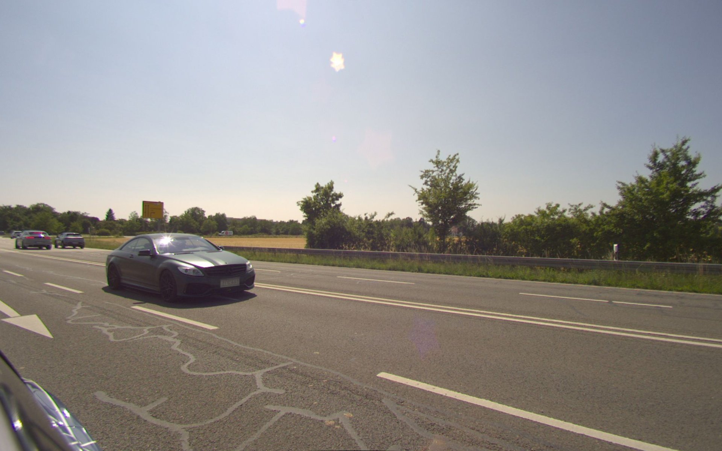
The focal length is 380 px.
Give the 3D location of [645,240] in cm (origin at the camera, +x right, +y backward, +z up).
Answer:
(1229, -1590, -68)

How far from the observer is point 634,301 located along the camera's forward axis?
27.0ft

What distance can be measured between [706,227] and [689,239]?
54.5 inches

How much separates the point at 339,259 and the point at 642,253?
13.5 m

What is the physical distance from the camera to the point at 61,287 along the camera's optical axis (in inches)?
411

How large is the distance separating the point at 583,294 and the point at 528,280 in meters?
3.74

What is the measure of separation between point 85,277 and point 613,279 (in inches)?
681

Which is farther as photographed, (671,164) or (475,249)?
(475,249)

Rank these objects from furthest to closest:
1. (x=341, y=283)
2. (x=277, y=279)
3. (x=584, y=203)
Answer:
(x=584, y=203) > (x=277, y=279) > (x=341, y=283)

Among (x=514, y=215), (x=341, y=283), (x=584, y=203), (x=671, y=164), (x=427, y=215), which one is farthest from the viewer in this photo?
(x=427, y=215)

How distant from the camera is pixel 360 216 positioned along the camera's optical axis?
25.4 meters

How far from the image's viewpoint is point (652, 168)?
1585cm

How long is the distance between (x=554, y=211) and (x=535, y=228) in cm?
129

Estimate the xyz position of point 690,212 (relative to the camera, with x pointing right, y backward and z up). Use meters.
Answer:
(13.70, -15.35, 0.45)

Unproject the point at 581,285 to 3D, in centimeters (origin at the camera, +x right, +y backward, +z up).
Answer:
(728, -1210, -190)

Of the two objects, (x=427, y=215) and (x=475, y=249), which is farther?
(x=427, y=215)

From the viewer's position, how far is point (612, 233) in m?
16.4

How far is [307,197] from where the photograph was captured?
91.4ft

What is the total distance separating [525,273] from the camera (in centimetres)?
1368

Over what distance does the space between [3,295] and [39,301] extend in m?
1.69

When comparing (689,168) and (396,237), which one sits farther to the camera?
(396,237)

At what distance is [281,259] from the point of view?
21.7m

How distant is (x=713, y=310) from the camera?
733 cm
